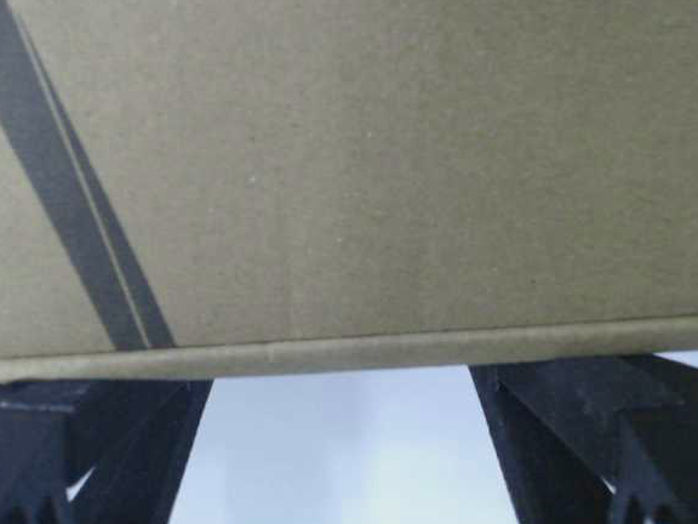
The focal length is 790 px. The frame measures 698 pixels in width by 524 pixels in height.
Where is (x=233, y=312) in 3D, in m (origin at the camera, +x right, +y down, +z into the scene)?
(-0.014, 0.006, 0.098)

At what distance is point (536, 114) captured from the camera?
3.41 inches

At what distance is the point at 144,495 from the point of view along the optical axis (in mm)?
120

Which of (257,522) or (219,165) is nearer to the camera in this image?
(219,165)

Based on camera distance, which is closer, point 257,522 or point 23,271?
point 23,271

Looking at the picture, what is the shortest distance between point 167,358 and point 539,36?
0.058m

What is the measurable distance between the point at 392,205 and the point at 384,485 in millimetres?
217

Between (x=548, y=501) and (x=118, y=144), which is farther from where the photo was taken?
(x=548, y=501)

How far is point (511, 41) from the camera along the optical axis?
8.3 cm

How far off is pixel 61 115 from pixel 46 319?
2.7cm

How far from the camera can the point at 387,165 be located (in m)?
0.089

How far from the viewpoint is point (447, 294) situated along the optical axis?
0.097 m

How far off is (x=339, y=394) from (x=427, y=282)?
0.188m

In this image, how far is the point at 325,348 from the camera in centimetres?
10.0

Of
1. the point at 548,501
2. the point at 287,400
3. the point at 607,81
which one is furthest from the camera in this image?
the point at 287,400

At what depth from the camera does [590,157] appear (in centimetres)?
9.0

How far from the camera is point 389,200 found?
0.298 ft

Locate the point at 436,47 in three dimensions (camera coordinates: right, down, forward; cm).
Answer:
(0.9, -2.2, 8.2)

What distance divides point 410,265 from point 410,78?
23 millimetres

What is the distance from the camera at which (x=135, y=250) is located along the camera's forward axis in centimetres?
9.3

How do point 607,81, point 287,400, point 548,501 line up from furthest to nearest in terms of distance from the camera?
1. point 287,400
2. point 548,501
3. point 607,81

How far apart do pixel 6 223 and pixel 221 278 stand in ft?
0.084

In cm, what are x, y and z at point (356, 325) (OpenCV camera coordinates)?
(0.1, 0.8, 9.9)
